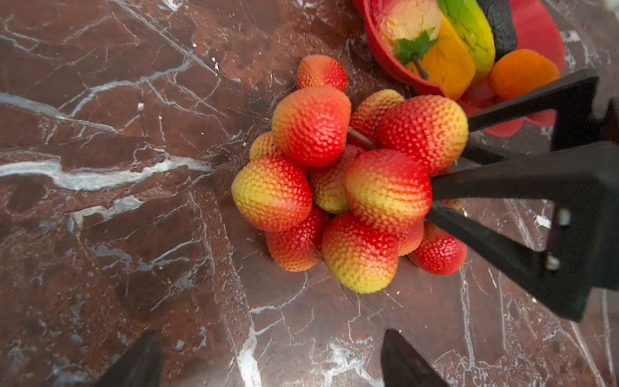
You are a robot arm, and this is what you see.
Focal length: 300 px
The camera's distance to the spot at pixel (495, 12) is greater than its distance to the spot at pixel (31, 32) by 14.8 cm.
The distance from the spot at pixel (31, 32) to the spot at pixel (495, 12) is 37.3 cm.
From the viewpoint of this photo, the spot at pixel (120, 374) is 7.2 cm away.
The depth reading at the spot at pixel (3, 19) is 14.8 cm.
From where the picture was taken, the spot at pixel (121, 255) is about 15.4 cm away.
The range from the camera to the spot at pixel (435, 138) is 14.7 cm.
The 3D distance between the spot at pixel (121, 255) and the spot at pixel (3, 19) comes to 14.5 cm.
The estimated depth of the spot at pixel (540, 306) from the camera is 30.1 cm.
